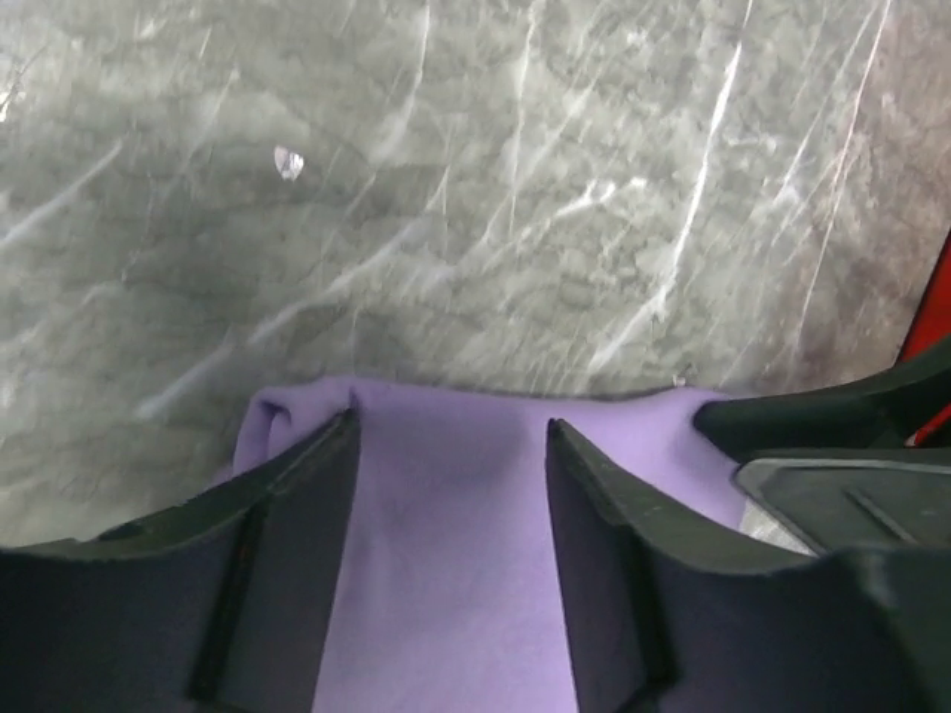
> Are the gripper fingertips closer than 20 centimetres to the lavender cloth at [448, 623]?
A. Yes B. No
A
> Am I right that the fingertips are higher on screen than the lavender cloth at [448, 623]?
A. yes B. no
A
